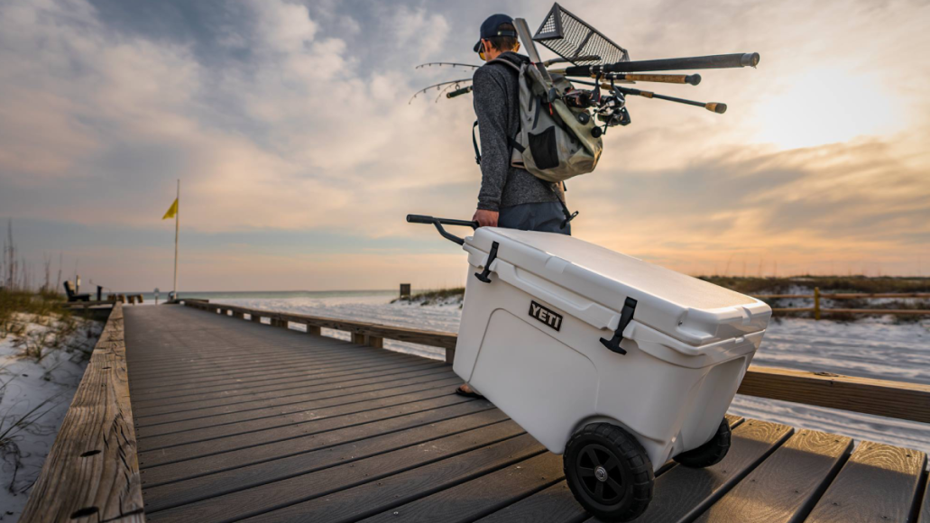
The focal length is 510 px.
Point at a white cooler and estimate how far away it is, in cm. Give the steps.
Location: (571, 353)
Endpoints: (465, 306), (741, 378)
Apparent span = sqrt((741 - 465)^2 + (378 - 306)^2) = 285 px
Real span: about 68.3 cm
Depth = focal length * real span / apparent span = 510 * 68.3 / 285 = 122.2 cm
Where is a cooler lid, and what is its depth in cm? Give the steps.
Location: (631, 280)
Endpoints: (475, 233), (762, 328)
Apparent span = sqrt((762 - 475)^2 + (328 - 233)^2) = 302 px
Real span: about 70.9 cm
Depth = focal length * real span / apparent span = 510 * 70.9 / 302 = 119.7 cm
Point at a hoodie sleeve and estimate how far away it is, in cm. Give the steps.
Location: (492, 137)
Endpoints: (484, 67), (493, 210)
Apparent span = sqrt((493 - 484)^2 + (210 - 67)^2) = 143 px
Real span: about 50.9 cm
Depth = focal length * real span / apparent span = 510 * 50.9 / 143 = 181.5 cm
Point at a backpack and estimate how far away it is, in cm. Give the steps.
Location: (548, 128)
Endpoints: (502, 58), (574, 176)
Apparent span = sqrt((574 - 502)^2 + (176 - 58)^2) = 138 px
Real span: about 46.1 cm
Depth = focal length * real span / apparent span = 510 * 46.1 / 138 = 170.4 cm
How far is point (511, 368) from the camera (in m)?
1.395
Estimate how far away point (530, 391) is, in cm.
133.5
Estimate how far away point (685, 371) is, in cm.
105.9
